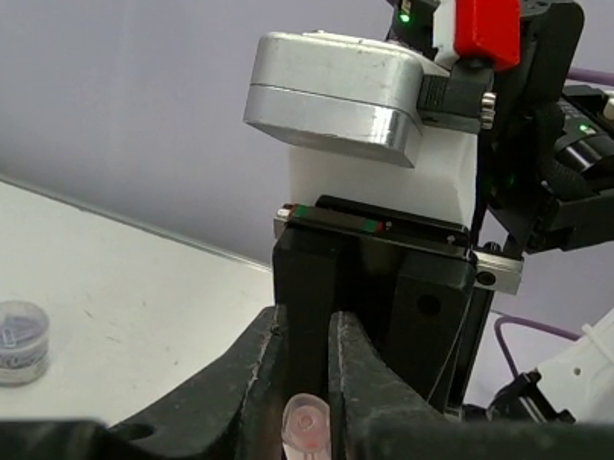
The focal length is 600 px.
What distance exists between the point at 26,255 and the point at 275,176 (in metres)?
0.31

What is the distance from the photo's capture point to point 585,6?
0.60 m

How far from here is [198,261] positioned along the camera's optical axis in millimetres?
755

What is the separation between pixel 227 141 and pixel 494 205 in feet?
1.71

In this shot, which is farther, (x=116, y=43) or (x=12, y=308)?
(x=116, y=43)

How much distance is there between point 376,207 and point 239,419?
0.379ft

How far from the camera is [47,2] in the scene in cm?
71.0

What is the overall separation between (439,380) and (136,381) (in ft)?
1.52

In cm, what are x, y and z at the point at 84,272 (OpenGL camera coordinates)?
(-25.2, -4.9, -68.6)

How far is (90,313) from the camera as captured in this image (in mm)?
639

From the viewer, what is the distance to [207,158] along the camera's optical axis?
77.4 cm

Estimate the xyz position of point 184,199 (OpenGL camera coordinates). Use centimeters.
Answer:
(-16.3, 4.0, -81.1)

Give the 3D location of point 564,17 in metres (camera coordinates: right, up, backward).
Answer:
(0.095, 0.078, -0.218)

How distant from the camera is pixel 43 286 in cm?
65.4

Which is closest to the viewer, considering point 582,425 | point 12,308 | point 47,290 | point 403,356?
point 582,425

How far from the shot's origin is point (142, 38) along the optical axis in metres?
0.71

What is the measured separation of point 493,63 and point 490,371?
2.136ft

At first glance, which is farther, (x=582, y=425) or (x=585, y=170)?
(x=585, y=170)

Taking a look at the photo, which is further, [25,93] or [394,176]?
[25,93]

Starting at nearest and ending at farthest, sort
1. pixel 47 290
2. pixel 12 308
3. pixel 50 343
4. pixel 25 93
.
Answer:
pixel 12 308
pixel 50 343
pixel 47 290
pixel 25 93

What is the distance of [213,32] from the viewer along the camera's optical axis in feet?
2.27

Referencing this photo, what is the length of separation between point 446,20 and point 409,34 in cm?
6.8

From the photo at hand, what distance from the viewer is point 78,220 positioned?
0.76 m
